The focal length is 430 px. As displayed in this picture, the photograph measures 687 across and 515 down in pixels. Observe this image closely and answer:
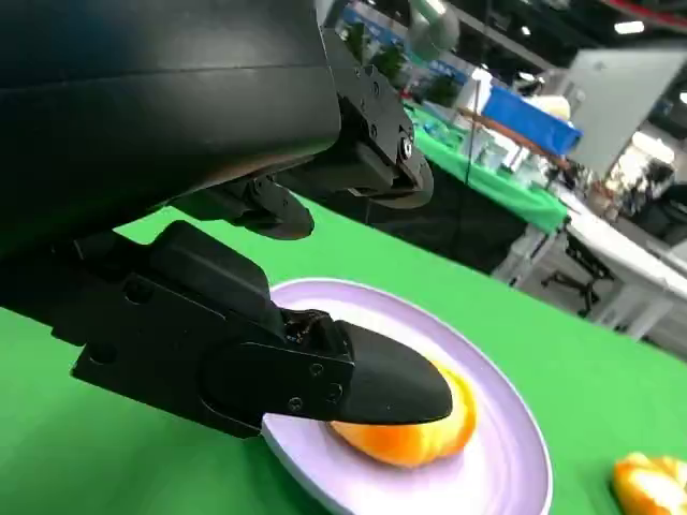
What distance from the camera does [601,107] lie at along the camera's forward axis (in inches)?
50.94

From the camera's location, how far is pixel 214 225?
368 mm

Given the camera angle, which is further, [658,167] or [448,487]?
[658,167]

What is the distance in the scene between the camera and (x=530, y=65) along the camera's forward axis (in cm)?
529.6

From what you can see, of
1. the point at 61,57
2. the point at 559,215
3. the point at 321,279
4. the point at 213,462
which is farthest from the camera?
the point at 559,215

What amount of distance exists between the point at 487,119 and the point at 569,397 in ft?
2.816

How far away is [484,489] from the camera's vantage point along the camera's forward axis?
23.3 cm

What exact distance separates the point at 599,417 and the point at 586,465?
0.291 feet

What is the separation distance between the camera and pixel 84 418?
0.174 metres

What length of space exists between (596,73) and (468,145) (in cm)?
77.9

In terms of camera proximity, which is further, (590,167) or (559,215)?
(590,167)

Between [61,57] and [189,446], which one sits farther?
[189,446]

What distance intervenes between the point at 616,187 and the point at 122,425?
608.1cm

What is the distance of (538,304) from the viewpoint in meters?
0.579

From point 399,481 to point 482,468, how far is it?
0.207 feet

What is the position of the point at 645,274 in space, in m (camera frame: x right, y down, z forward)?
(0.751, 0.038, 1.061)

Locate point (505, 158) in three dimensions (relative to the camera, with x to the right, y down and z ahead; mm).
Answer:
(366, -239, 993)

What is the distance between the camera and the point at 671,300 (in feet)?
3.568

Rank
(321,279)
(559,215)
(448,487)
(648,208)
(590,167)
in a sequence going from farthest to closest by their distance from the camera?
(648,208) → (590,167) → (559,215) → (321,279) → (448,487)

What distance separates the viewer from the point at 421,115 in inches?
46.79

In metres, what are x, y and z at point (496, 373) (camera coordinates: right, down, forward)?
(0.106, 0.084, 0.305)

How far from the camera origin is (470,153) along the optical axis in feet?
3.090

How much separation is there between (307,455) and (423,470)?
0.068 metres
